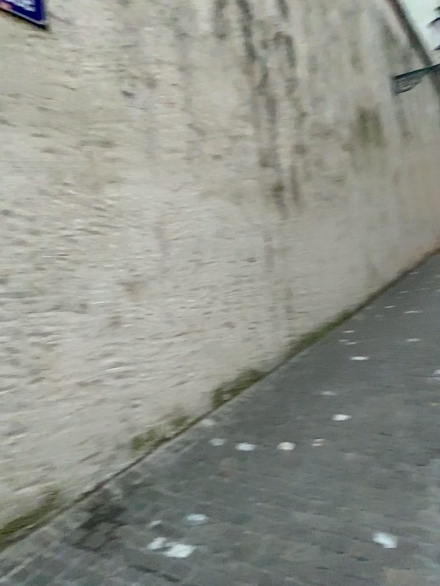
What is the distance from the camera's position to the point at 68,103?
262cm

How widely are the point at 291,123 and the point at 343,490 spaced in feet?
11.8

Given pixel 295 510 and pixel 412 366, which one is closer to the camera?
pixel 295 510

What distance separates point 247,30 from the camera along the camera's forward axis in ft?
14.1

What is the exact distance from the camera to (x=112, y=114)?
288cm

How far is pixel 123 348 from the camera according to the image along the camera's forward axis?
2.80 metres

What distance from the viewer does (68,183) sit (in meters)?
2.58

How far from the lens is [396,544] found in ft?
6.70

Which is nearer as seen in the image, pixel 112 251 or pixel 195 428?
pixel 112 251

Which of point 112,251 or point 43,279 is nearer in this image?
point 43,279

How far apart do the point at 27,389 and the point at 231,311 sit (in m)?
1.81

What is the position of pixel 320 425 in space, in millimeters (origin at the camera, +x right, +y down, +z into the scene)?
(668, 914, 3197)

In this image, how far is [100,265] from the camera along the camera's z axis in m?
2.72

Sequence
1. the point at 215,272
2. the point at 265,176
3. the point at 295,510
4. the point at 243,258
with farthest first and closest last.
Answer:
the point at 265,176 → the point at 243,258 → the point at 215,272 → the point at 295,510

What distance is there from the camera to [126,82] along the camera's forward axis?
2998 mm

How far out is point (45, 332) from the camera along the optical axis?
7.81 feet

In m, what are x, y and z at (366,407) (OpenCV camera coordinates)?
(1.04, 0.85, 3.42)

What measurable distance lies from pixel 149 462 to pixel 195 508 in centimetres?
53

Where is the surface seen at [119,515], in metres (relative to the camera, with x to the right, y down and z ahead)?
(-0.48, 1.11, 2.36)

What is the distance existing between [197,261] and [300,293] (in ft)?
5.49

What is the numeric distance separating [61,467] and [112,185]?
155cm

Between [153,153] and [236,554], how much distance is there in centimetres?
234

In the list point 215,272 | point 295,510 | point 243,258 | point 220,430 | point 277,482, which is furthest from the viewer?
point 243,258
